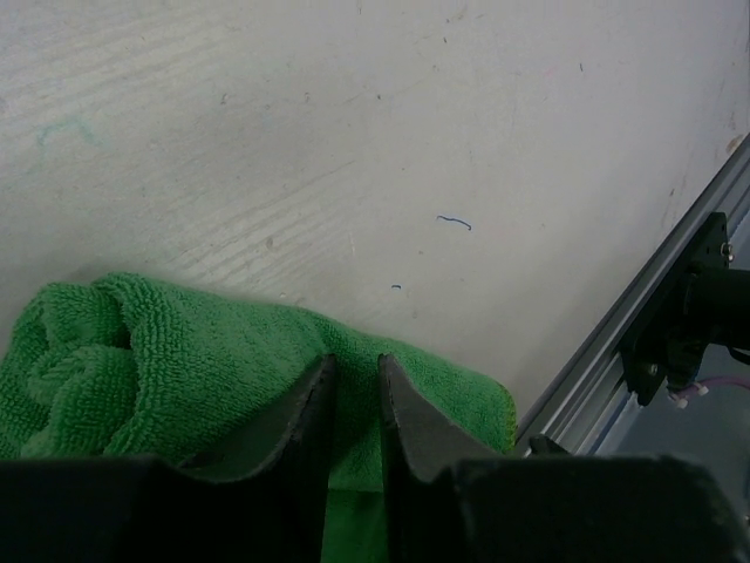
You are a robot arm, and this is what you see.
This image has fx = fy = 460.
which way to nudge the arm for the green towel at column 125, row 364, left or right -> Left
